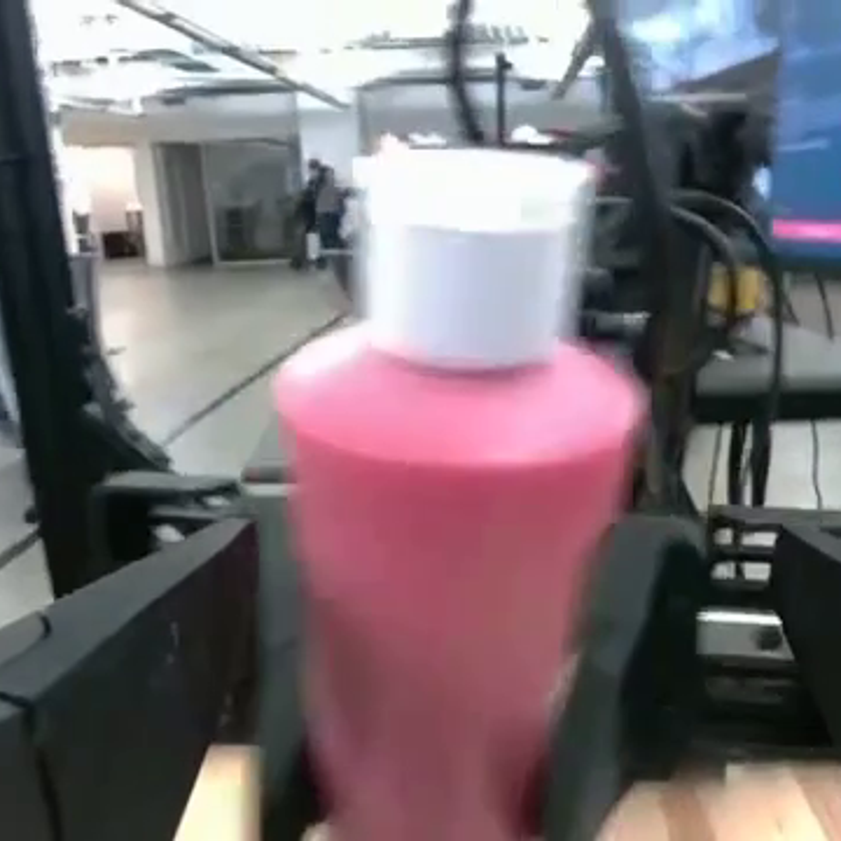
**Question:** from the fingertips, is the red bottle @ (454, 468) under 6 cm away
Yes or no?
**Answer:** yes

